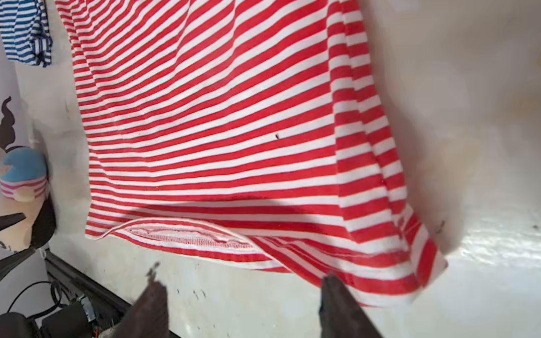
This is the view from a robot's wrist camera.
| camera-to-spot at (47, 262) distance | 729 mm |
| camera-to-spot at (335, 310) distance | 89 mm |
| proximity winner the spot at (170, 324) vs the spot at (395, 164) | the spot at (395, 164) |
